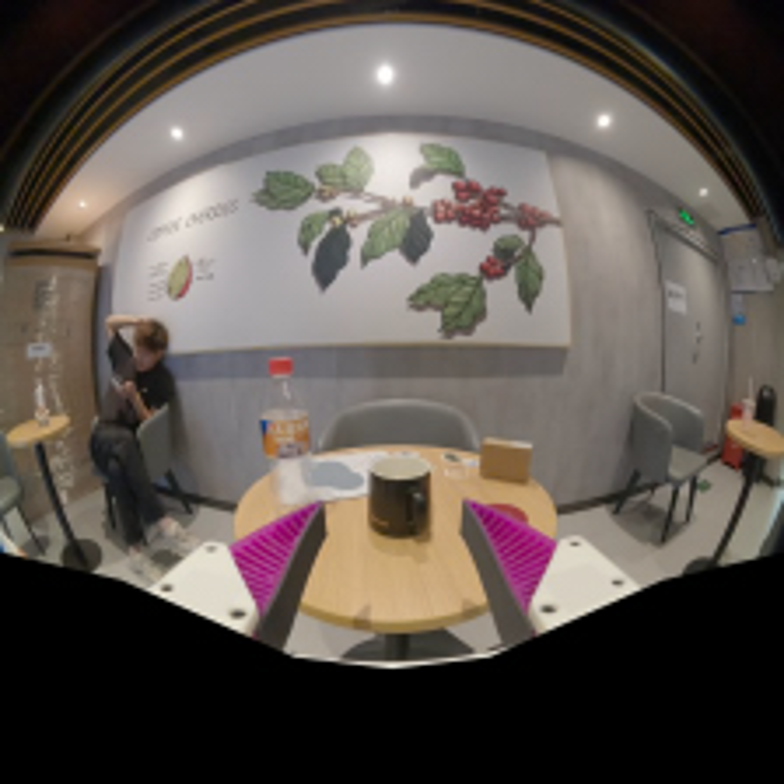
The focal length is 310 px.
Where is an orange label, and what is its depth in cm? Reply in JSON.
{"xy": [285, 439], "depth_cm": 36.0}
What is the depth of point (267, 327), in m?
1.454
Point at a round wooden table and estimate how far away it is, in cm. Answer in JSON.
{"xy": [393, 582], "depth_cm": 30.1}
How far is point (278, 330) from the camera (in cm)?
145.7
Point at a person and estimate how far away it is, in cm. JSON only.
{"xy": [141, 386], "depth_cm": 134.4}
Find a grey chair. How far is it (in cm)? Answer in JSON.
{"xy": [404, 425], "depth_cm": 136.5}
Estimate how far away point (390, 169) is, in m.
1.300
